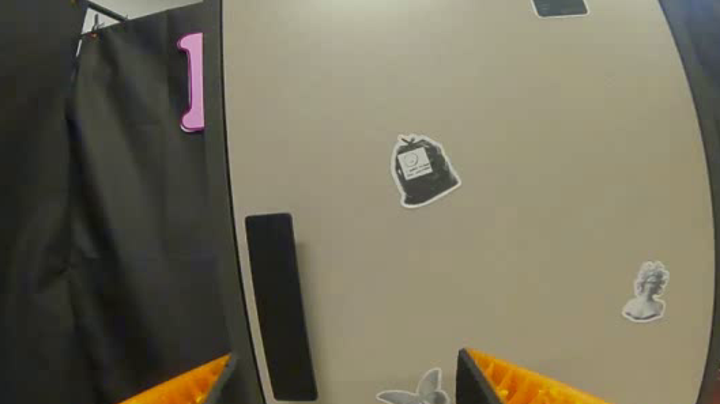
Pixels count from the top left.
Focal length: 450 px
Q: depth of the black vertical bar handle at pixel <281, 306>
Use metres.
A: about 0.25 metres
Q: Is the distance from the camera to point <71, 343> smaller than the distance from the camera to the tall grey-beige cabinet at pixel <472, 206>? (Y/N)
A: N
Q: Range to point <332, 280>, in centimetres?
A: about 26 centimetres
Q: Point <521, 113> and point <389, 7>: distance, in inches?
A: about 4 inches
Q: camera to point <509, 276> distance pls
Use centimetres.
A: about 25 centimetres
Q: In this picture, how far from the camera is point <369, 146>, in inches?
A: about 10 inches
